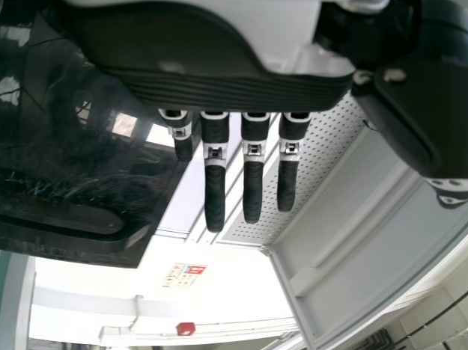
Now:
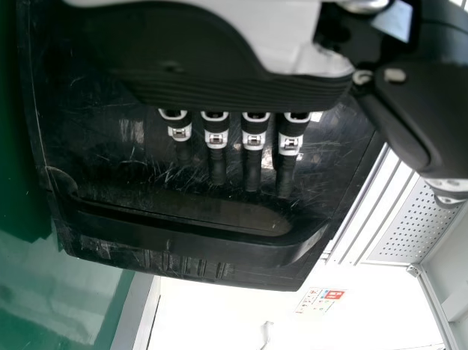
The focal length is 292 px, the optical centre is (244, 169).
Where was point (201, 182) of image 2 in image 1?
[60, 194]
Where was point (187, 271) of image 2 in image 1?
[54, 254]
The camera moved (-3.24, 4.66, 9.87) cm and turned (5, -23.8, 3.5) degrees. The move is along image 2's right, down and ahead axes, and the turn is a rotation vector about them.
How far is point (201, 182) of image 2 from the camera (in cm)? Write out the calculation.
Match in image 1: (60, 194)
Lens distortion: too large to triangulate
Depth by eye ~ 19.2 cm
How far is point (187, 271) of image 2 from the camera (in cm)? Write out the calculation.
Match in image 1: (54, 254)
Lens distortion: too large to triangulate
Depth by eye ~ 24.1 cm
